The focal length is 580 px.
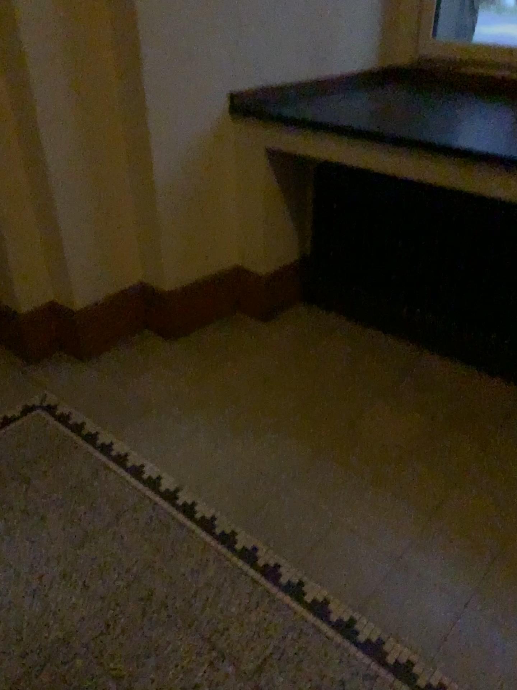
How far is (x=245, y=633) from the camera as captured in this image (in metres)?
1.40

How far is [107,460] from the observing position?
1.90 m

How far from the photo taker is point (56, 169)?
2.04 metres

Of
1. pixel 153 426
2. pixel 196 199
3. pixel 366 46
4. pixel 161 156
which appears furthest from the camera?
pixel 366 46

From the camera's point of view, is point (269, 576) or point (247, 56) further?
point (247, 56)

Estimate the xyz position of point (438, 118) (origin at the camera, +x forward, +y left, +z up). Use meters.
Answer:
(2.55, -0.80, 0.97)

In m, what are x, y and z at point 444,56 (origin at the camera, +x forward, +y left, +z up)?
(2.79, -0.91, 1.36)

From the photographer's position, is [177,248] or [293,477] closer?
[293,477]

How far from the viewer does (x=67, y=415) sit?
210 cm

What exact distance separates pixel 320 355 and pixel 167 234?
81 centimetres

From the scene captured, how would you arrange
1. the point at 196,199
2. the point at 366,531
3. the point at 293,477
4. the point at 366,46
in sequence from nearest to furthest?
the point at 366,531, the point at 293,477, the point at 196,199, the point at 366,46

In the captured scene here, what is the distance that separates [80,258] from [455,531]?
65.1 inches

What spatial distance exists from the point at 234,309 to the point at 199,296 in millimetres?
208

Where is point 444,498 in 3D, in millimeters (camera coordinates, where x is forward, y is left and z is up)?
(1758, -571, -492)

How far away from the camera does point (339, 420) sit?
206 centimetres

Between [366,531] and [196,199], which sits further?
[196,199]

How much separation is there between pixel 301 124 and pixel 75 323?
48.3 inches

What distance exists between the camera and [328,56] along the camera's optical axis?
8.34ft

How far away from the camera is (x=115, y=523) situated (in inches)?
66.5

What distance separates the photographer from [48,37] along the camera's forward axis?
1.85 metres

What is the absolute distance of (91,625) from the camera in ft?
4.68

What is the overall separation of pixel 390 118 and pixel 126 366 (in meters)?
1.66

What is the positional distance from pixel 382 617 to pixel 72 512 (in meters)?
0.93
